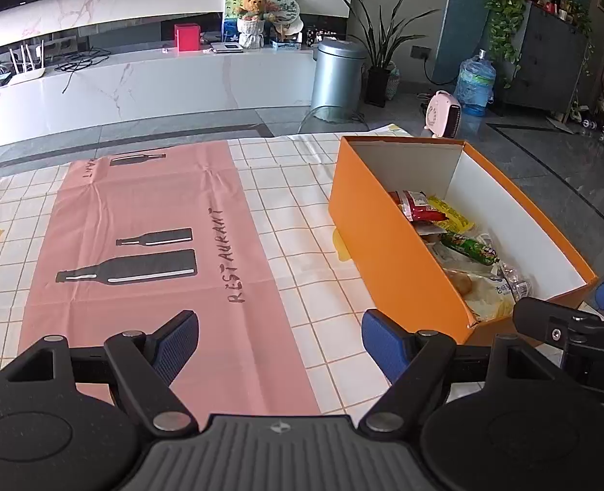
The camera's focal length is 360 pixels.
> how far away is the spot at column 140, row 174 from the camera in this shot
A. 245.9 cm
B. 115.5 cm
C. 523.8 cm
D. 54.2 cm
D
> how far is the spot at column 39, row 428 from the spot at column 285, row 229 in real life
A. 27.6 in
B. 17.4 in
B
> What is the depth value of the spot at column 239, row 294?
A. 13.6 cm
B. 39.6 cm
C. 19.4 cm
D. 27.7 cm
B
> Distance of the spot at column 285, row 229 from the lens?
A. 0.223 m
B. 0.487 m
B
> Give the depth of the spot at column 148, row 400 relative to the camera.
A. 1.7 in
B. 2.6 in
B
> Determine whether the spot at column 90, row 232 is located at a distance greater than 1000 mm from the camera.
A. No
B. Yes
A
